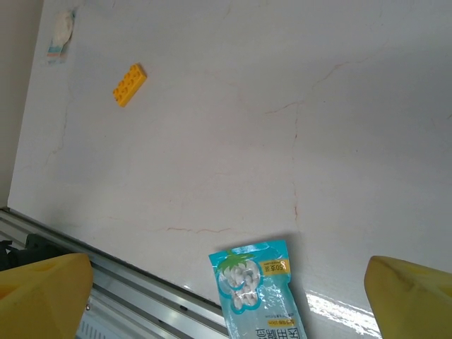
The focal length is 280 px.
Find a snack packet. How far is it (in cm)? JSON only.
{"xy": [253, 272], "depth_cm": 27.4}
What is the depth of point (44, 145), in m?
0.571
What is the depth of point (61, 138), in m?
0.536
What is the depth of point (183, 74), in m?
0.375
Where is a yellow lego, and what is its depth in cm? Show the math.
Pixel: (135, 77)
Edges: (117, 101), (141, 68)
Apparent size = sqrt((141 - 117)^2 + (101 - 68)^2) = 41 px
Real size ≈ 6.4 cm
Depth = focal length * real size / apparent size = 280 * 6.4 / 41 = 43.7 cm
